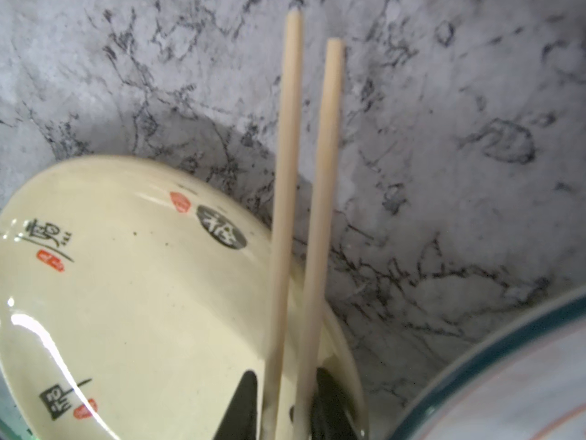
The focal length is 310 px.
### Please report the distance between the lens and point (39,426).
5.2 inches

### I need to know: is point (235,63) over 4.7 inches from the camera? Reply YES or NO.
NO

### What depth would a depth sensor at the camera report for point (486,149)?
3.0 inches

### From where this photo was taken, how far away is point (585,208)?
2.8 inches

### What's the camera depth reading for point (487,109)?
2.9 inches

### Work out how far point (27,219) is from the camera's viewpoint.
4.2 inches

